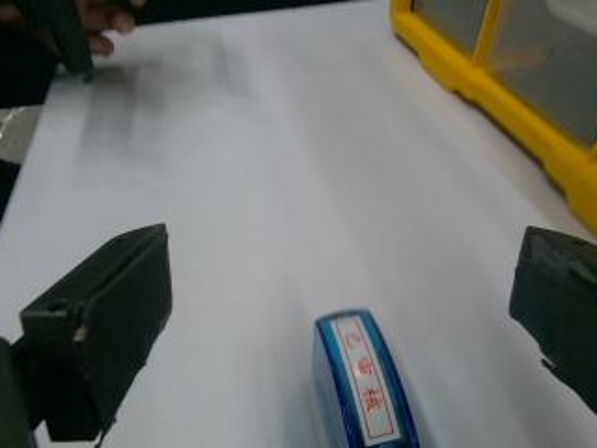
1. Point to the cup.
Cup not found.
